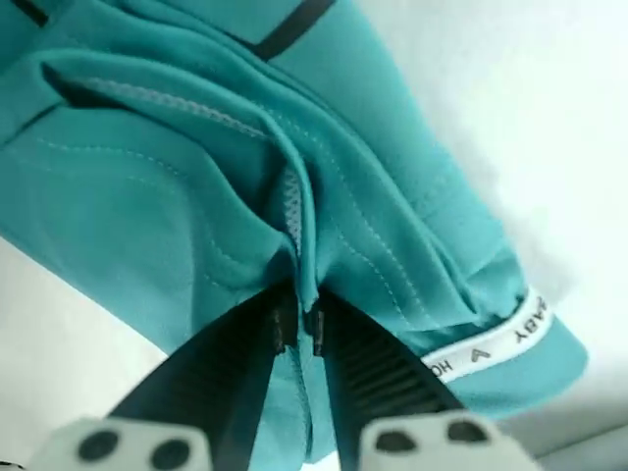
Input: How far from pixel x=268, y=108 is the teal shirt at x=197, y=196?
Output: 0.034 m
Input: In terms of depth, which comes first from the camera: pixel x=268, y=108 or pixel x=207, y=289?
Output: pixel x=268, y=108
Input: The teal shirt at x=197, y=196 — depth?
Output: 0.123 m
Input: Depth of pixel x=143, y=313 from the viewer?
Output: 0.145 m
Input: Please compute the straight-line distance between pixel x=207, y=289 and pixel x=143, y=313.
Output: 0.025 m
